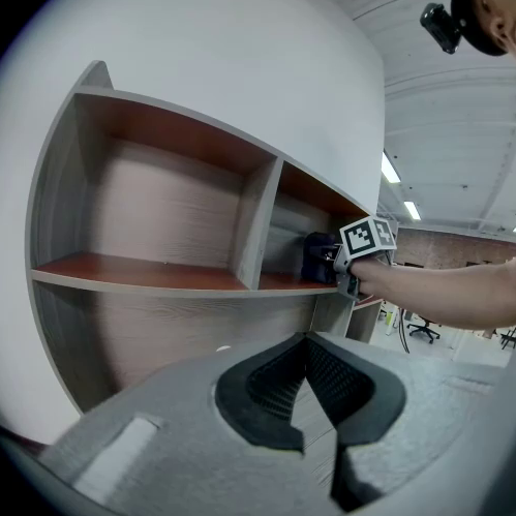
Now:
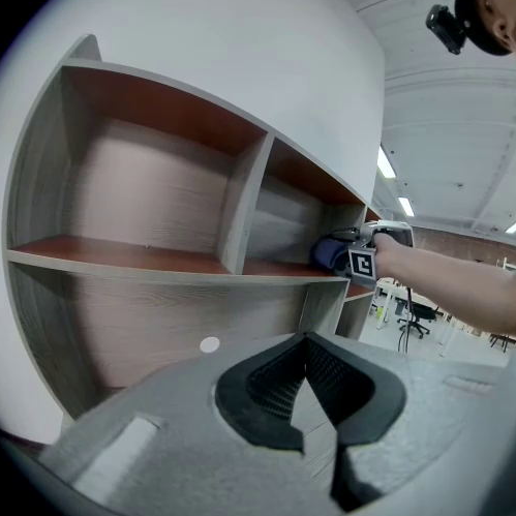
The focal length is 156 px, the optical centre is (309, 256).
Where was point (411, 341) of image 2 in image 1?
[420, 346]
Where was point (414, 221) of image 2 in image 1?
[421, 225]
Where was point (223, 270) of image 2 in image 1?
[240, 285]
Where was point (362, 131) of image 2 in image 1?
[365, 142]
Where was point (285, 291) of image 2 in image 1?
[295, 300]
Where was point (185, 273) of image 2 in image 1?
[207, 290]
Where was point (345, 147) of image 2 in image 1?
[349, 159]
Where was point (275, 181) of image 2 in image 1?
[284, 197]
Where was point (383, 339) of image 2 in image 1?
[392, 344]
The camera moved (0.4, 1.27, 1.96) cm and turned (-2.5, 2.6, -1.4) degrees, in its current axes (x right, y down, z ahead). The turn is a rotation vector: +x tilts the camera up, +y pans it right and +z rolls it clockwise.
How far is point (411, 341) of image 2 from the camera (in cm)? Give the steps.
Same point in image 1: (420, 346)
Lens distortion: too large to triangulate
Estimated depth: about 226.2 cm
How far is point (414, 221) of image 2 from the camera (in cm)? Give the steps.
Same point in image 1: (421, 225)
Lens distortion: too large to triangulate
Estimated depth: about 463.5 cm
